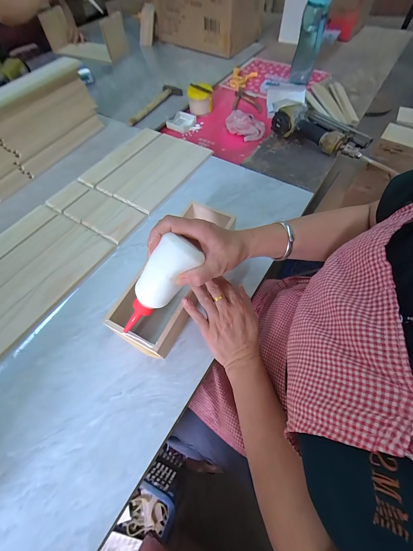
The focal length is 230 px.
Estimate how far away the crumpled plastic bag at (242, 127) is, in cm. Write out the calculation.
Edge pixels: (227, 116), (262, 137)
Actual span ≈ 12.4 cm
Span in the image = √((262 − 227)² + (137 − 116)²) = 41 px
Distance from the camera = focal length × actual span / span in the image = 230 × 12.4 / 41 = 69.6 cm
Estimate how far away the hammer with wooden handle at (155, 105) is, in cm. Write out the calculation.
Edge pixels: (128, 122), (181, 89)
Actual span ≈ 20.3 cm
Span in the image = √((181 − 128)² + (122 − 89)²) = 62 px
Distance from the camera = focal length × actual span / span in the image = 230 × 20.3 / 62 = 75.3 cm
